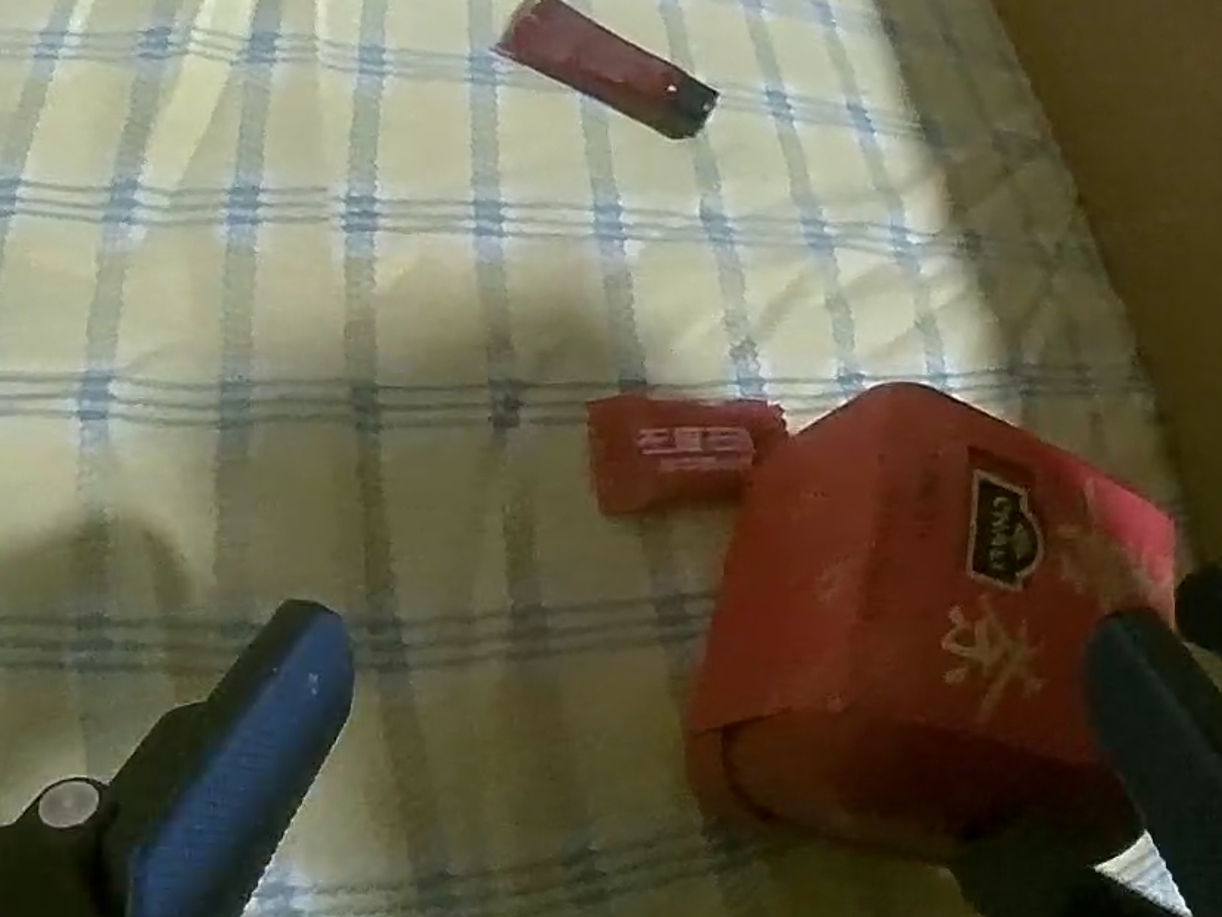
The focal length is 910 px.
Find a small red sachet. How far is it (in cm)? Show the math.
Position in the image: (677, 450)
Edges: (684, 397), (692, 504)
Apparent size = √((692 − 684)² + (504 − 397)²) = 107 px
Actual size ≈ 2.3 cm
Depth = focal length × actual size ÷ apparent size = 910 × 2.3 ÷ 107 = 19.6 cm
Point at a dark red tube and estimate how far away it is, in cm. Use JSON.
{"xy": [611, 67], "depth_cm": 22.9}
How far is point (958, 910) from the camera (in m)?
0.168
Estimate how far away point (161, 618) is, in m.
0.134
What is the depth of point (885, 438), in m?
0.143
